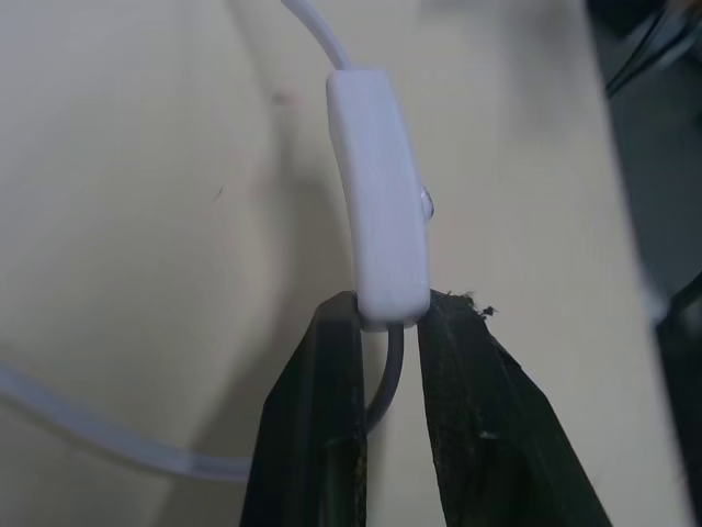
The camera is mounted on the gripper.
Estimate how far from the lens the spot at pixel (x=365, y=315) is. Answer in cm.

8.3cm

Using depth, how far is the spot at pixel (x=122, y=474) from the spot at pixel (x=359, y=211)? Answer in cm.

7.4cm

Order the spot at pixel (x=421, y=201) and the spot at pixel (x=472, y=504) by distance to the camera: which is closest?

the spot at pixel (x=472, y=504)

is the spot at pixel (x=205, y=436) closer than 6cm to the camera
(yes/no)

no

